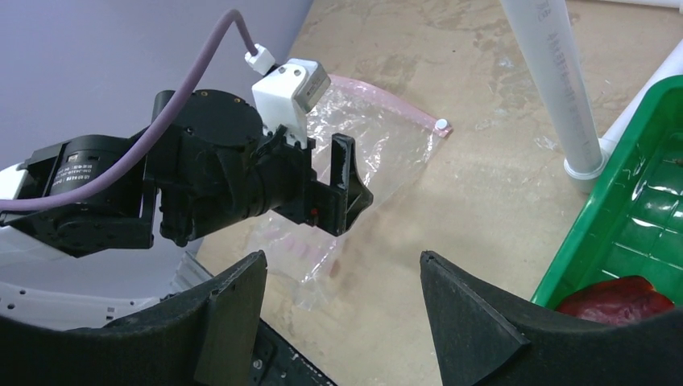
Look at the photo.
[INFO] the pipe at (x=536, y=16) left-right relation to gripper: right
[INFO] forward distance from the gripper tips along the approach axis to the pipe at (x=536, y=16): 9.3 cm
